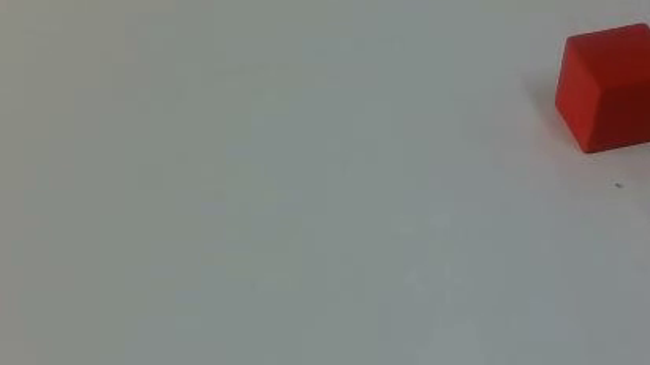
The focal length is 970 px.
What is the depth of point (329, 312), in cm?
50.1
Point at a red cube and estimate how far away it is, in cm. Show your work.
Position in the image: (615, 86)
Edges: (607, 29), (629, 145)
Size in pixels = sqrt((629 - 607)^2 + (145 - 29)^2) = 118 px
Physical size: about 6.7 cm
Distance = focal length * physical size / size in pixels = 970 * 6.7 / 118 = 55.1 cm
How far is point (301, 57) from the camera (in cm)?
64.2
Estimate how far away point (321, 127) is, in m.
0.60
